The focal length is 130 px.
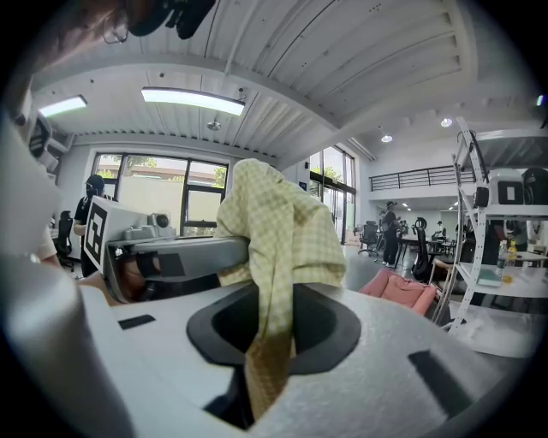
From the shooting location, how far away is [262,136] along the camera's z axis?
2.38 metres

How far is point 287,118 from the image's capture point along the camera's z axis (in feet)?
5.91

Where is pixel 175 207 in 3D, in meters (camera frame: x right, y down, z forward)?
(-2.275, -0.154, 2.521)

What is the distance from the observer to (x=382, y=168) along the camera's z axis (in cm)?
571.1

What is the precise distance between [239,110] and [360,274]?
3465 millimetres

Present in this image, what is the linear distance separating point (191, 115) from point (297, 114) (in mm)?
1742

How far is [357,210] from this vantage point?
5927 mm

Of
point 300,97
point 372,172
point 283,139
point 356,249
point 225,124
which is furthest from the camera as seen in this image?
point 372,172

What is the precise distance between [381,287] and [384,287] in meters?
0.03

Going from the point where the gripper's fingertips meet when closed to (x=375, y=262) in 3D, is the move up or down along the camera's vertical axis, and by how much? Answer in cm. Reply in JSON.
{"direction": "down", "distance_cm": 129.0}

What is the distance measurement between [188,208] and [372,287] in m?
3.62

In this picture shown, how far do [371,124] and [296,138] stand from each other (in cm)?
140.8

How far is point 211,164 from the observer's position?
2946mm

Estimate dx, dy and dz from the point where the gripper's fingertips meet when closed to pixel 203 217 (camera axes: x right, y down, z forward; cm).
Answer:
(-176.5, 3.4, 281.9)

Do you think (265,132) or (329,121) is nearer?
(329,121)

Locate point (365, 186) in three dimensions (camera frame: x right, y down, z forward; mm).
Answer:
(4884, -1536, 6132)

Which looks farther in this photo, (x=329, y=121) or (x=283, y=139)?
(x=283, y=139)

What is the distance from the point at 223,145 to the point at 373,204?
815.2cm

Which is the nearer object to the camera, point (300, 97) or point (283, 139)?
point (300, 97)

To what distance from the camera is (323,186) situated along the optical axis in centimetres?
481.1

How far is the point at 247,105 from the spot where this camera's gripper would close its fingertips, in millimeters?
2219

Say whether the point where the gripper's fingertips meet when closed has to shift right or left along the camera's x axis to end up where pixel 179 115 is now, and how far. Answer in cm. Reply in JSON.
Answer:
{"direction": "left", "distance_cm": 160.8}

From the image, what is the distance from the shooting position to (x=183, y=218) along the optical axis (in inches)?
103.35

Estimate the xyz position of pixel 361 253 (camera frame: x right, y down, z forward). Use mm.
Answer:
(3018, 1385, 3927)

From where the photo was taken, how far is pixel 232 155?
2800 millimetres

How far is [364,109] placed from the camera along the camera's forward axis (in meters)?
1.25

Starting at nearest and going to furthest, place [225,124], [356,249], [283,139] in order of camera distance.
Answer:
[225,124]
[283,139]
[356,249]
